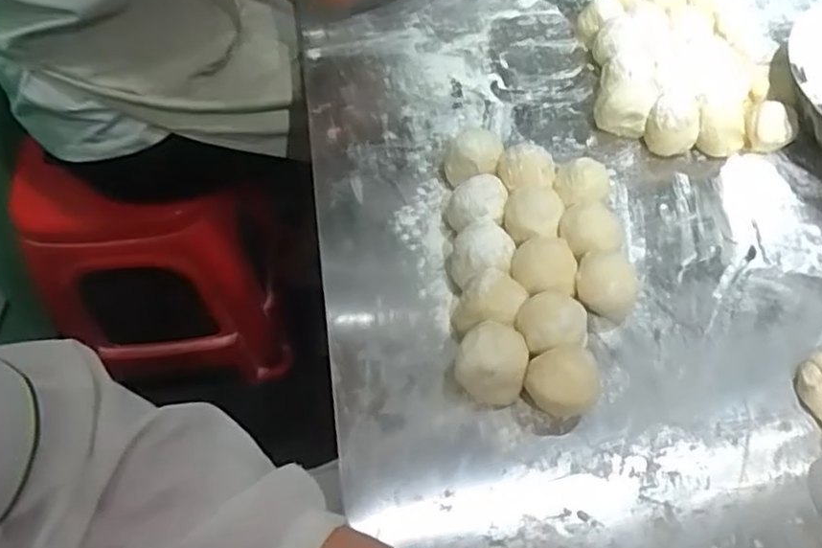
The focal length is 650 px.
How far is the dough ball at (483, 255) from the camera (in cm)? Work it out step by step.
Edges: (446, 266), (512, 239)
Real size: about 6.1 cm
Size in pixels = sqrt((512 - 446)^2 + (266 - 239)^2) = 71 px
Distance from the camera = focal length * real size / size in pixels = 650 * 6.1 / 71 = 55.8 cm
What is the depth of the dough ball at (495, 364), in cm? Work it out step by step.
Edges: (491, 321), (492, 407)
Real size: about 6.6 cm
Size in pixels = sqrt((492 - 491)^2 + (407 - 321)^2) = 86 px
Distance from the camera = focal length * real size / size in pixels = 650 * 6.6 / 86 = 49.9 cm
